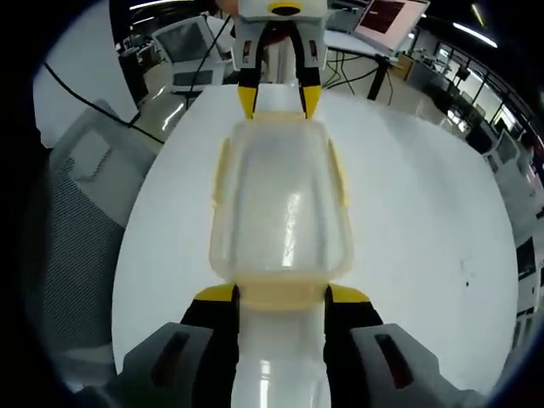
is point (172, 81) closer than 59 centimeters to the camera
no
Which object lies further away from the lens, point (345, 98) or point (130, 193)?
point (345, 98)
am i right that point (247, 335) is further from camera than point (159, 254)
no
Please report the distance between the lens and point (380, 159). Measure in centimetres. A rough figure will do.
28
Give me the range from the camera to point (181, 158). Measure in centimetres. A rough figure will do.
26
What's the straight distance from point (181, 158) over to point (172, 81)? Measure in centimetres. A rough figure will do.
117
